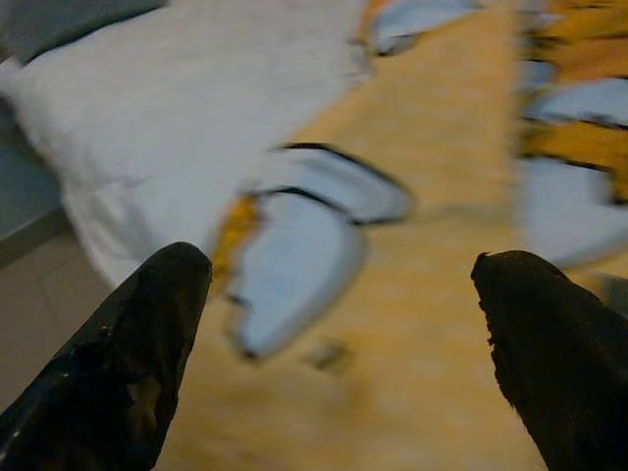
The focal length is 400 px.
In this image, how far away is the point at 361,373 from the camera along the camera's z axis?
219 millimetres

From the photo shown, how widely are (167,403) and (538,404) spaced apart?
0.069 metres

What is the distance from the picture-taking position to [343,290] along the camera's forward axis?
0.249 meters

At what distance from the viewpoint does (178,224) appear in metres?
0.386

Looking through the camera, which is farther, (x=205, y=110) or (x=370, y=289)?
(x=205, y=110)

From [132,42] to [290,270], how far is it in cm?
83.6

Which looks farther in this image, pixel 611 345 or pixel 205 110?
pixel 205 110

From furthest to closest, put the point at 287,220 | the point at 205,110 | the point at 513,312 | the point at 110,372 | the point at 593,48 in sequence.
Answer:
the point at 205,110 > the point at 593,48 > the point at 287,220 > the point at 513,312 > the point at 110,372

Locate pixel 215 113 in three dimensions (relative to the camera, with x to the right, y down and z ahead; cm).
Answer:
(-12.9, -15.8, 52.2)

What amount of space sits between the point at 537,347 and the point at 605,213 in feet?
0.790

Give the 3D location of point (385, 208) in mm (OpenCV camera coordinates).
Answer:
(51, -18, 283)

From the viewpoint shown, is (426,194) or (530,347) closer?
(530,347)

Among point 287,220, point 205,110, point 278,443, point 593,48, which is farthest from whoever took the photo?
point 205,110

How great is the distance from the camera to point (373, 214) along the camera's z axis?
281mm

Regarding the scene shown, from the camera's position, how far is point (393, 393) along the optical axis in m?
0.211

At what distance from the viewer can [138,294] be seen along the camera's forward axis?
0.073 metres

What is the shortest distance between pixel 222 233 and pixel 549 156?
256mm

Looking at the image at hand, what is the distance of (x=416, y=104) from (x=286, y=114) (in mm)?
188

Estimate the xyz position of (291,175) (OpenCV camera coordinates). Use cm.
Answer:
(-1.6, -4.4, 30.3)

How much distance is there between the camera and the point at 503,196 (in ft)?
0.930

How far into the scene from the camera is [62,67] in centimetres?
85.1

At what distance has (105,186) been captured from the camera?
1.590 ft

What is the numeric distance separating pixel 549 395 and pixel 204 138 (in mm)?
469
